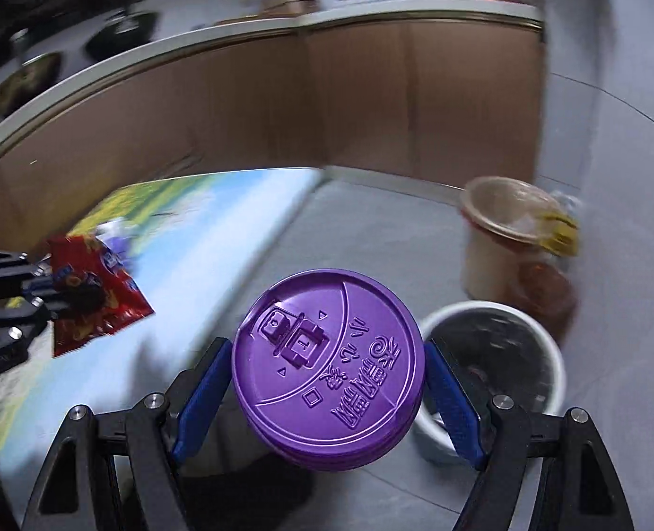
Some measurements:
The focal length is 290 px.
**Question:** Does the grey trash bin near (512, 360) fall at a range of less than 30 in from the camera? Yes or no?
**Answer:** yes

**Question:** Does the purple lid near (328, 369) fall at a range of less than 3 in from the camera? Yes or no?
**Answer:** no

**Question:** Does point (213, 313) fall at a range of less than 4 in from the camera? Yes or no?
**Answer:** no

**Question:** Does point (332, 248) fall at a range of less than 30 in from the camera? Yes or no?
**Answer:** no

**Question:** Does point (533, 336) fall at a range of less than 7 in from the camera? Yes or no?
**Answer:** no

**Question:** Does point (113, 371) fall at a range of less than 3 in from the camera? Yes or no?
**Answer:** no

